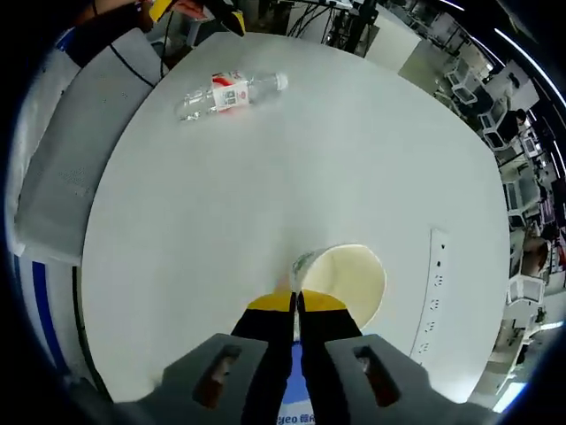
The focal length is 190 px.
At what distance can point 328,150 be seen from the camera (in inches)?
10.14

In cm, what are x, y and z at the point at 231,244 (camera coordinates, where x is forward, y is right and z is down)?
(20.2, -7.0, 4.4)

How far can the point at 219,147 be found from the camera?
232mm

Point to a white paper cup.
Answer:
[347, 280]

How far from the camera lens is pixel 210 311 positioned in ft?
0.576

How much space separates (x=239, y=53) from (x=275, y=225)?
38.9 cm

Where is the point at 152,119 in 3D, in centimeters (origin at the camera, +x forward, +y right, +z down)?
(22.8, -24.2, -14.8)

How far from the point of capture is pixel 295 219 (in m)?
0.222

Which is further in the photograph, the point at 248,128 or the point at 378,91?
the point at 378,91

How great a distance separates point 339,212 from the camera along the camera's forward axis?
233 millimetres

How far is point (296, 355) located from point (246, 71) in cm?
46.0

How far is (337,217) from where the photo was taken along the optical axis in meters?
0.231

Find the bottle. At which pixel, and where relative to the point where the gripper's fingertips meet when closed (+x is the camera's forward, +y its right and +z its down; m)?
(228, 91), offset (0.083, -0.100, -0.212)

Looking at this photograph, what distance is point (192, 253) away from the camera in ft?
0.625

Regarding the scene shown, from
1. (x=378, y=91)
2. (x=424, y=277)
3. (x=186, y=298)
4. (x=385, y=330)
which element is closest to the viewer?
(x=186, y=298)

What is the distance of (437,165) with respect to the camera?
0.300 metres

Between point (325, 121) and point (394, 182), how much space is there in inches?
5.75

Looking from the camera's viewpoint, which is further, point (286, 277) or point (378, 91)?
point (378, 91)

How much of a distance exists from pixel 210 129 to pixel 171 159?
73mm

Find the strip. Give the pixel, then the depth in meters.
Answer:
[431, 288], 0.223 meters
